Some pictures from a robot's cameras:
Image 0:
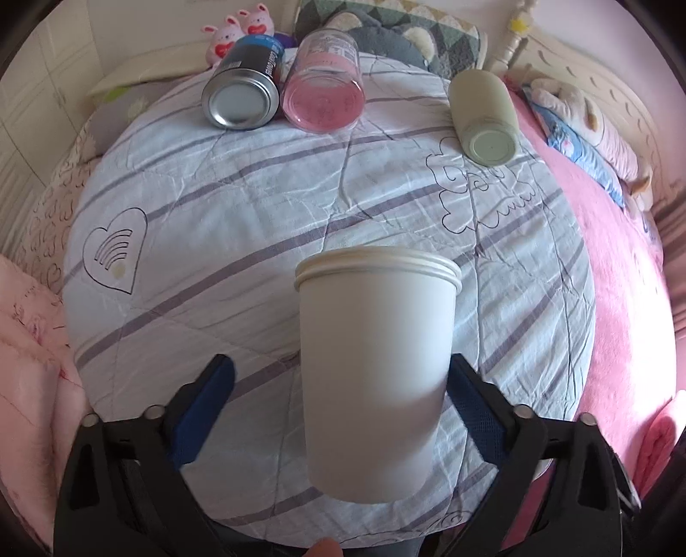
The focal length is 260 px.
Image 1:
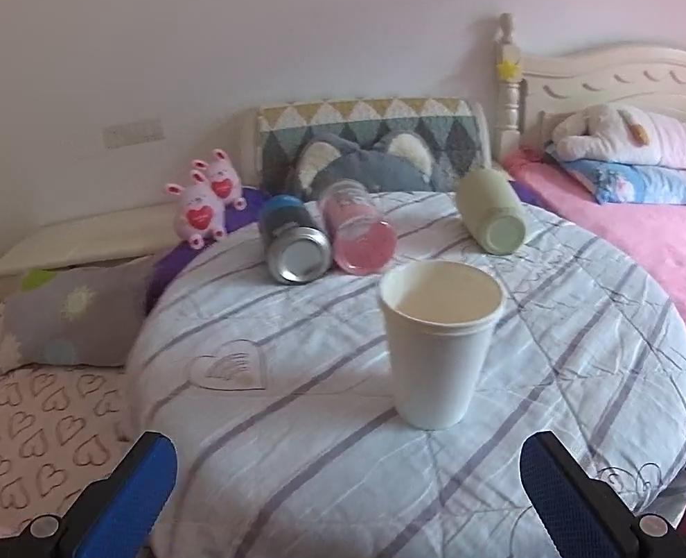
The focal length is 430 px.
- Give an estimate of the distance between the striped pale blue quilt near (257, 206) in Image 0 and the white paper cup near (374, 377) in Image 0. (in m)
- 0.130 m
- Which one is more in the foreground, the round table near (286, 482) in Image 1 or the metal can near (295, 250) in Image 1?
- The round table is in front.
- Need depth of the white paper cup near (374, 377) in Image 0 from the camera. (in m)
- I'd say 0.081 m.
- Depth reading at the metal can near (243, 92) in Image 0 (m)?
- Approximately 0.154 m.
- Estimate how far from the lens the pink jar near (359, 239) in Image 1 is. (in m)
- Estimated at 0.437 m.
